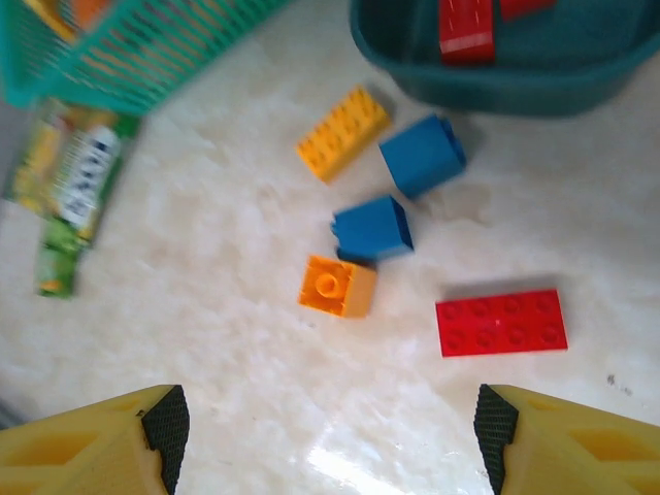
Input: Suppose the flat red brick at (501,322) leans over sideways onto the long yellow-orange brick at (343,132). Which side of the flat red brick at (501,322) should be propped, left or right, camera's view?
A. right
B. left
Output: B
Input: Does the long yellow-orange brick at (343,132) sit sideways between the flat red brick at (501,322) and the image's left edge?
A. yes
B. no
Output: A
